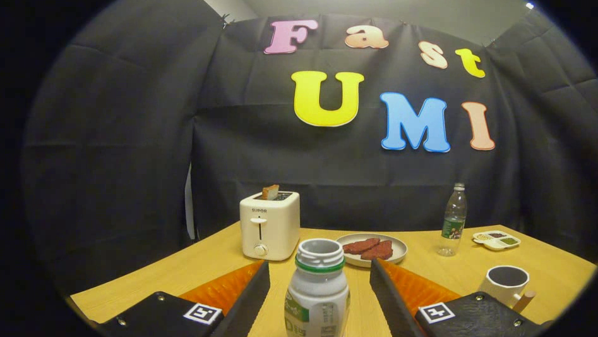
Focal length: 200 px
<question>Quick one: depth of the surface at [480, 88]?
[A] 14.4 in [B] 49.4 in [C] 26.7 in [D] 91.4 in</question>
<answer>C</answer>
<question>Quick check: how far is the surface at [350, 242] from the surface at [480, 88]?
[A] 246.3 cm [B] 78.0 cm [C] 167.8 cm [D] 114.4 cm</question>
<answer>D</answer>
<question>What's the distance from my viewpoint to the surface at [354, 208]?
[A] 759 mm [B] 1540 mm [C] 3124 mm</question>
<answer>A</answer>
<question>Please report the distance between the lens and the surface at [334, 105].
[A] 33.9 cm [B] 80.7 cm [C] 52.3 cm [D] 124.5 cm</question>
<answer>B</answer>
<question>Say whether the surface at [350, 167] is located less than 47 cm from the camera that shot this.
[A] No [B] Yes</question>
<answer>A</answer>
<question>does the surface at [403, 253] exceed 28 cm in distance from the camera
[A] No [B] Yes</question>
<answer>B</answer>
